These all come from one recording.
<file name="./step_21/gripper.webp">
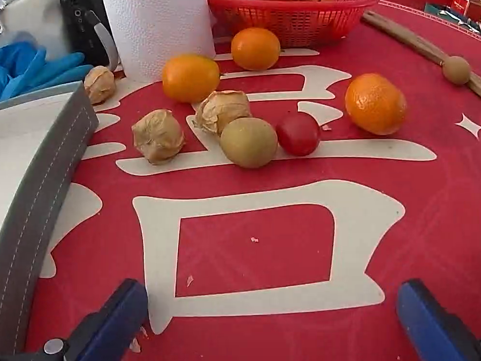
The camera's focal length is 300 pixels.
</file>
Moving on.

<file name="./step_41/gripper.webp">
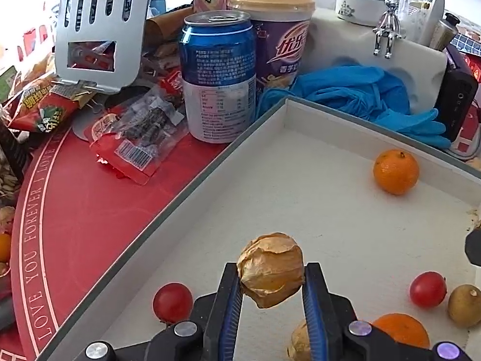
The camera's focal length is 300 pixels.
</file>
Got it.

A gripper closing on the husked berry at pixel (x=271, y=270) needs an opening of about 1 inch.
